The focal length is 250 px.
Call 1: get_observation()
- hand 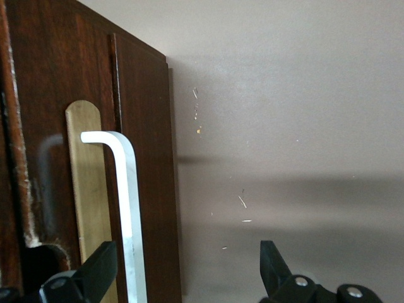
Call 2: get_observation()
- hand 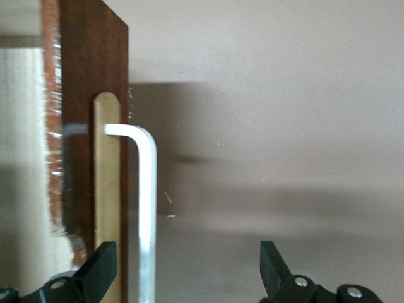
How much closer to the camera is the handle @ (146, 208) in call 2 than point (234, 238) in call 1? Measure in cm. 15 cm
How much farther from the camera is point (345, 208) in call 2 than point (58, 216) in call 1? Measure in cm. 14 cm
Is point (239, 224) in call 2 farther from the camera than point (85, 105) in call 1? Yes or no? yes
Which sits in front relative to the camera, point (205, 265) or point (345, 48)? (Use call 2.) point (345, 48)
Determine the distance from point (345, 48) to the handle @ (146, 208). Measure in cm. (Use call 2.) about 27 cm
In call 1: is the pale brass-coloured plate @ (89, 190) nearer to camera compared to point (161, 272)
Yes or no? yes
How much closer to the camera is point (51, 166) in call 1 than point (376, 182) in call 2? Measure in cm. 13 cm
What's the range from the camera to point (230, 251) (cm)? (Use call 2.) about 31 cm
